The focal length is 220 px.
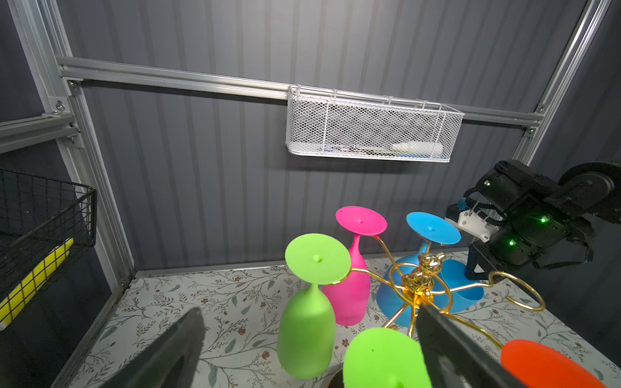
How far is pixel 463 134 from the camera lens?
25.63 inches

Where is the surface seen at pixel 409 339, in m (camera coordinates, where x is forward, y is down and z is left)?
(0.175, 0.110, -0.080)

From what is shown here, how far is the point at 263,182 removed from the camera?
58.7 cm

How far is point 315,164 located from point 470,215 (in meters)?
0.363

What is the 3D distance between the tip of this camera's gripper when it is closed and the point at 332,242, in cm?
18.0

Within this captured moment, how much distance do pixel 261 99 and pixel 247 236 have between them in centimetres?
36.2

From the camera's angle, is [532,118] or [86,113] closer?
[86,113]

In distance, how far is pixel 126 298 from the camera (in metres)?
0.519

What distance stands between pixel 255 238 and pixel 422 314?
61.0 cm

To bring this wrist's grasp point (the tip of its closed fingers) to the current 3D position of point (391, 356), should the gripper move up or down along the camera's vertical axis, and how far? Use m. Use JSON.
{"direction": "down", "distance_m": 0.063}

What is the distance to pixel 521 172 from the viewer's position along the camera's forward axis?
333 mm

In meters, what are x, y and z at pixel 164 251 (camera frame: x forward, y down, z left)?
(0.613, 0.150, 0.412)

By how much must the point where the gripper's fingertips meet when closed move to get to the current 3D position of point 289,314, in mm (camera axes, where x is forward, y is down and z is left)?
(183, 92, 27)

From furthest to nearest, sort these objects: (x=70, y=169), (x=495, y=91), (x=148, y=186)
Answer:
(x=495, y=91) > (x=148, y=186) > (x=70, y=169)

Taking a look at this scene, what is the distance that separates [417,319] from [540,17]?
849 mm

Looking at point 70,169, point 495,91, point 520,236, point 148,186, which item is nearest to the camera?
point 520,236

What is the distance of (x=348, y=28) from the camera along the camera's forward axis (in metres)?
0.477

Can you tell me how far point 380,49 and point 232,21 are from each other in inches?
12.87

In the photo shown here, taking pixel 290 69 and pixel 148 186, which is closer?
pixel 290 69

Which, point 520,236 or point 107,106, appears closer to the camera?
point 520,236

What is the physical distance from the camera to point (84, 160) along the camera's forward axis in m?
0.456

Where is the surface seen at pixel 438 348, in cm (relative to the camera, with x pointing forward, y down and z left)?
(8.0, 5.3, -4.7)

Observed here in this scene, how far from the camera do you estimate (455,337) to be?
7.3 cm

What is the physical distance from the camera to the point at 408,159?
1.630ft

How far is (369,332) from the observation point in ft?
0.579

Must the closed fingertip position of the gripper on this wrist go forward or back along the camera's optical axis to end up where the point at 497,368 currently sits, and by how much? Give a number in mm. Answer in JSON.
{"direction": "back", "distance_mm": 32}

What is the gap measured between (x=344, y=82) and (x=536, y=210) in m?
0.424
